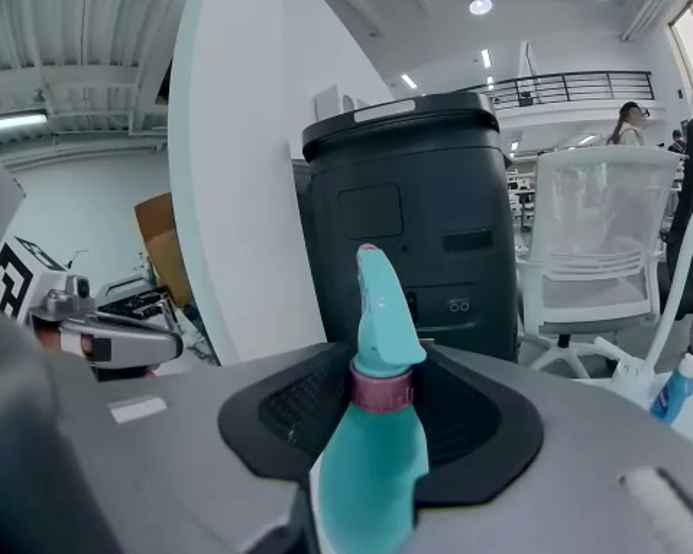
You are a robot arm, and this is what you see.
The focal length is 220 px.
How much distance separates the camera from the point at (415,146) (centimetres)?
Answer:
About 40.1 cm.
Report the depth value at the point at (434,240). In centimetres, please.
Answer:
About 45.5 cm.
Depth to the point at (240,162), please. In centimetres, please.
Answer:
About 39.7 cm.
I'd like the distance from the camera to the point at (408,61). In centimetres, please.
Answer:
About 360.4 cm.
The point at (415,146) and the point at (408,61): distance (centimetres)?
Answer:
About 601.3 cm.
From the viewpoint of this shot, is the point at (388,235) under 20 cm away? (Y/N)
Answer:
N.
